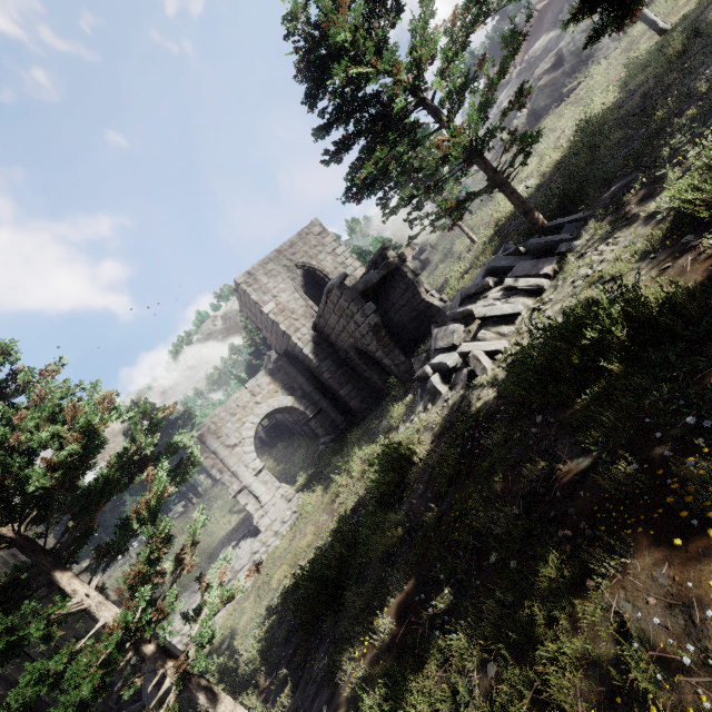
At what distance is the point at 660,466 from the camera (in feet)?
10.1

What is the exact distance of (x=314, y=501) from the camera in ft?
49.1

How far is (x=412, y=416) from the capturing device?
10.7 metres

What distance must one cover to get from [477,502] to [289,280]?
1610cm

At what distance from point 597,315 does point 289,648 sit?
9476mm

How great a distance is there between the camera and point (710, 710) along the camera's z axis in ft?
6.48

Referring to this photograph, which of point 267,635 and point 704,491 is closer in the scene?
point 704,491

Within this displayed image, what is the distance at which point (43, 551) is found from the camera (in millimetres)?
6152

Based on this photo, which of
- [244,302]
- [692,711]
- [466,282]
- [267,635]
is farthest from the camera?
[244,302]

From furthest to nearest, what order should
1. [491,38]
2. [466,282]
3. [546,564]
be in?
[491,38] > [466,282] > [546,564]

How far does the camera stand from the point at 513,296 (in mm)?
8836

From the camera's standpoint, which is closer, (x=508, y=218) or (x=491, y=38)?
(x=508, y=218)

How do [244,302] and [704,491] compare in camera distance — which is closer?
[704,491]

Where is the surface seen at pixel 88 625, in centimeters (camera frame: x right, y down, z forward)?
(-740, 747, 985)

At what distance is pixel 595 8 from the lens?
134 inches

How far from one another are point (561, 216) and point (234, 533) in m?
25.9

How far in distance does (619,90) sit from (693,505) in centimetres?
2128

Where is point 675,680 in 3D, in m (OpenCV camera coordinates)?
(1.91, 1.94, 2.13)

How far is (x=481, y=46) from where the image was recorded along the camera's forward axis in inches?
2805

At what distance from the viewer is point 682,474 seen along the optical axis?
2.86 m

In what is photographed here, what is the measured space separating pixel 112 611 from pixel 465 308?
32.7ft

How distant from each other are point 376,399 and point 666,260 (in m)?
14.3

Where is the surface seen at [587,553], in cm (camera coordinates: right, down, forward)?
(206, 175, 316)
